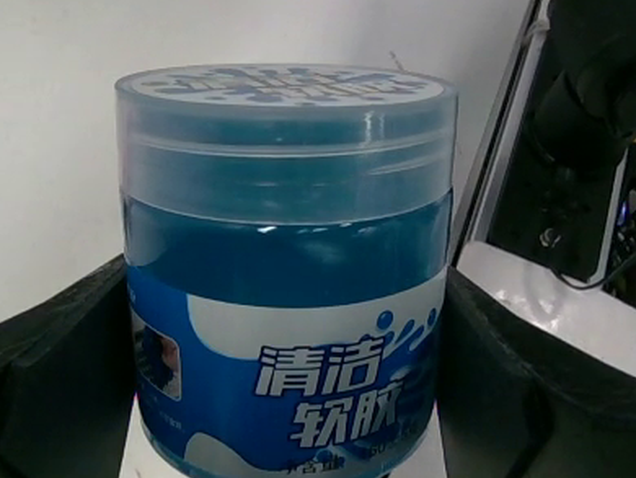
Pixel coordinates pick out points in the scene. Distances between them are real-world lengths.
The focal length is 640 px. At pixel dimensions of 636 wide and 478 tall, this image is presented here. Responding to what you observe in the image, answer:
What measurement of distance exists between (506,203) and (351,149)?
34.3 cm

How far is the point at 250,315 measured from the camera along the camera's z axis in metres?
0.101

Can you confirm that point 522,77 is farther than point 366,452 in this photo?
Yes

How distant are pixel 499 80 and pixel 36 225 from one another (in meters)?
0.340

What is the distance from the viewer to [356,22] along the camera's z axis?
48.8 centimetres

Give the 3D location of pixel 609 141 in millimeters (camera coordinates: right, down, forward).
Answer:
(182, -61, 397)

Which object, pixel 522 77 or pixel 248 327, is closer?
pixel 248 327

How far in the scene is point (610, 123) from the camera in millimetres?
366

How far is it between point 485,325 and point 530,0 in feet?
1.599

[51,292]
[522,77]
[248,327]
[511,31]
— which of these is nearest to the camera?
[248,327]

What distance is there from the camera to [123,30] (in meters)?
0.461

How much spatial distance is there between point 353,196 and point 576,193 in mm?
369

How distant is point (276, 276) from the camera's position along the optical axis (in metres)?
0.099

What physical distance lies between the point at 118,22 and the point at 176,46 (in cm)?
4.9

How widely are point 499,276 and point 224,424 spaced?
319 millimetres

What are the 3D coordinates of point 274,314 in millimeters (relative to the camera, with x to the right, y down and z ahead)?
(-7, 12, 101)

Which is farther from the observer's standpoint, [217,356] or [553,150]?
[553,150]

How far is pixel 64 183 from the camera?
0.403 metres

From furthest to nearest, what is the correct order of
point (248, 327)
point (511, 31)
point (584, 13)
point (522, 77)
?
point (511, 31) > point (522, 77) > point (584, 13) > point (248, 327)

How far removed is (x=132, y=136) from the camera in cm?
10.5

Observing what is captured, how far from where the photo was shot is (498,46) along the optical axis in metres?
0.492

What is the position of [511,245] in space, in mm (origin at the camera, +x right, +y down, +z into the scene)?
(122, 4, 407)

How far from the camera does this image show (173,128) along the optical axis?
0.099 metres
